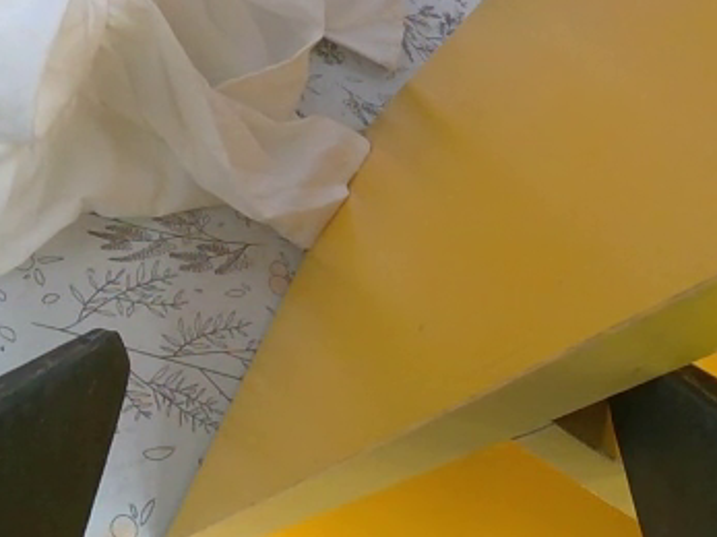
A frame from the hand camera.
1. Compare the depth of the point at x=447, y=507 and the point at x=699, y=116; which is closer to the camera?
The point at x=699, y=116
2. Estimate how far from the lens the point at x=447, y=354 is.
16.2 centimeters
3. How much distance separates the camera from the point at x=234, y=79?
33.5 centimeters
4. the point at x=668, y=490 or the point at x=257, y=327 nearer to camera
The point at x=668, y=490
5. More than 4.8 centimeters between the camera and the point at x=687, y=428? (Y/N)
Y
